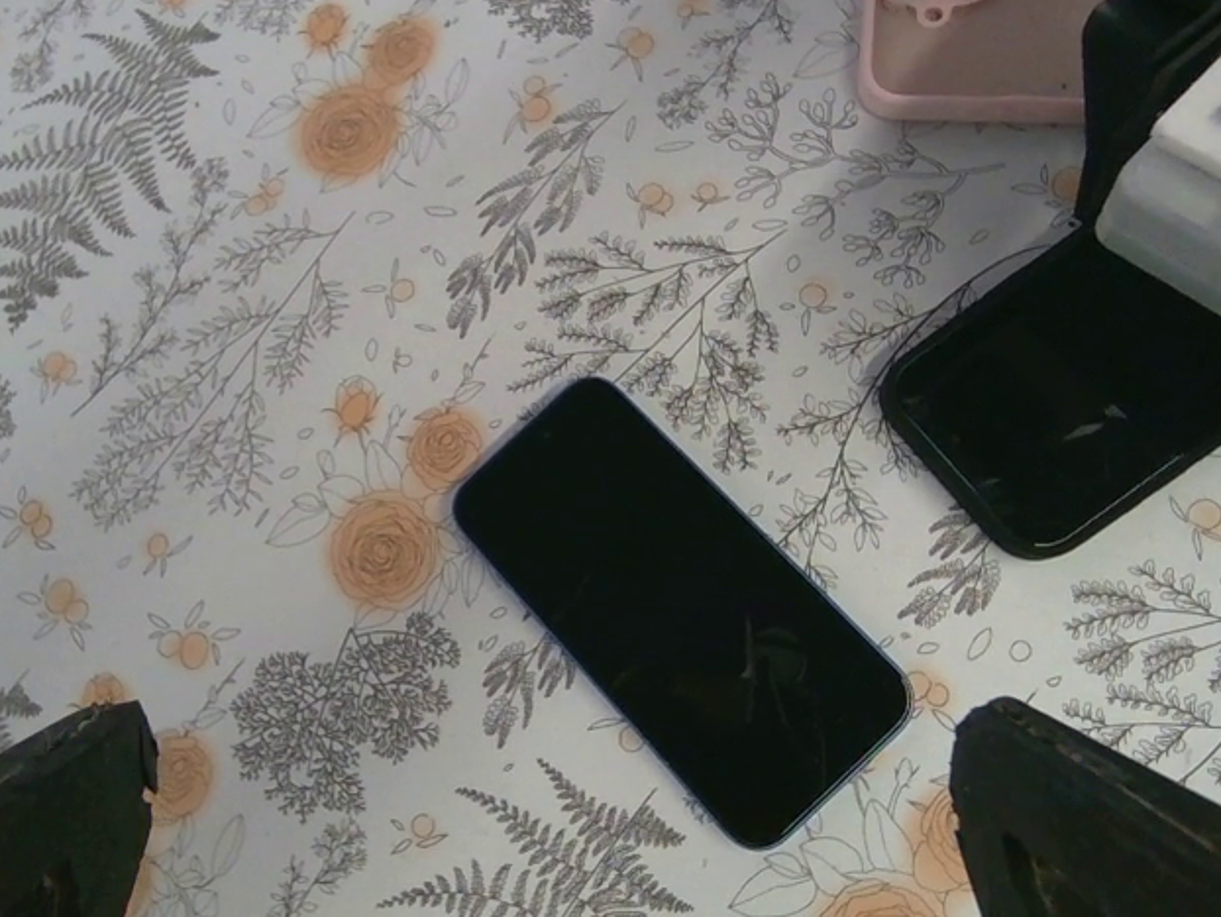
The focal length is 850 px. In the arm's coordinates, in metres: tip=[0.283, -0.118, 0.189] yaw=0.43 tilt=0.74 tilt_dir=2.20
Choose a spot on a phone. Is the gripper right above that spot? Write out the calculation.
Phone: at (723, 652)
Spot straight below the gripper: (653, 711)
Gap right in the image ≈ 0.022 m
Gap up in the image ≈ 0.017 m
Image right, in the arm's axes = (cos(yaw), sin(yaw)) = (cos(0.43), sin(0.43)) = (0.909, 0.417)
Image up, in the arm's axes = (-sin(yaw), cos(yaw)) = (-0.417, 0.909)
Move = gap right × image right + gap up × image up = 0.022 × (0.909, 0.417) + 0.017 × (-0.417, 0.909) = (0.013, 0.025) m
Target = tip + move = (0.283, -0.118) + (0.013, 0.025) = (0.296, -0.093) m
Length of the move = √(0.013² + 0.025²) = 0.028 m
Lined up (within 0.02 m)? 0.028 ≥ 0.02, so no
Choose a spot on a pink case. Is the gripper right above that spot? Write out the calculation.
Pink case: at (984, 67)
Spot straight below the gripper: (653, 711)
Gap right in the image ≈ 0.126 m
Gap up in the image ≈ 0.217 m
Image right, in the arm's axes = (cos(yaw), sin(yaw)) = (cos(0.43), sin(0.43)) = (0.909, 0.417)
Image up, in the arm's axes = (-sin(yaw), cos(yaw)) = (-0.417, 0.909)
Move = gap right × image right + gap up × image up = 0.126 × (0.909, 0.417) + 0.217 × (-0.417, 0.909) = (0.024, 0.250) m
Target = tip + move = (0.283, -0.118) + (0.024, 0.250) = (0.307, 0.132) m
Length of the move = √(0.024² + 0.250²) = 0.251 m
Lined up (within 0.02 m)? 0.251 ≥ 0.02, so no
